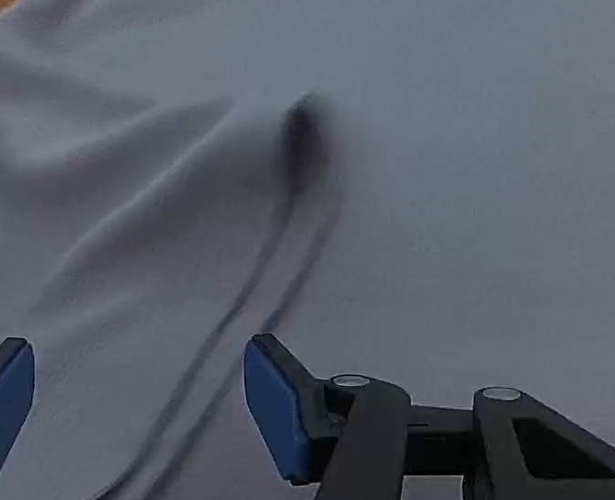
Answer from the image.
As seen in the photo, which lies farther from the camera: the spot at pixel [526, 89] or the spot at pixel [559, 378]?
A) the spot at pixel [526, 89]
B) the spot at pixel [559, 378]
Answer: A) the spot at pixel [526, 89]
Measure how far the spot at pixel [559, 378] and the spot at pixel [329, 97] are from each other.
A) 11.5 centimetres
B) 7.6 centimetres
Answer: A) 11.5 centimetres
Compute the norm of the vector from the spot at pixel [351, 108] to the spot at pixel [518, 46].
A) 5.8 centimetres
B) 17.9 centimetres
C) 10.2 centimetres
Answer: A) 5.8 centimetres
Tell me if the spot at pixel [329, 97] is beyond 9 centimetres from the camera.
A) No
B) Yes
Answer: B) Yes
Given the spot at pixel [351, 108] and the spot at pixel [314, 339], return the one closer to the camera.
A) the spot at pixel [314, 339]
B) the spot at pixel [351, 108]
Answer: A) the spot at pixel [314, 339]
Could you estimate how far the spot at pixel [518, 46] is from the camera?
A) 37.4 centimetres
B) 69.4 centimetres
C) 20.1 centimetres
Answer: C) 20.1 centimetres
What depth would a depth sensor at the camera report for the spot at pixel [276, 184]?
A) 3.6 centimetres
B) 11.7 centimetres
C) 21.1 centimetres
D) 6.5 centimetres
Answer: C) 21.1 centimetres
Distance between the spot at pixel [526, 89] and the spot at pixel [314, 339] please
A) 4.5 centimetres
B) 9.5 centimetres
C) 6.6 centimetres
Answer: B) 9.5 centimetres
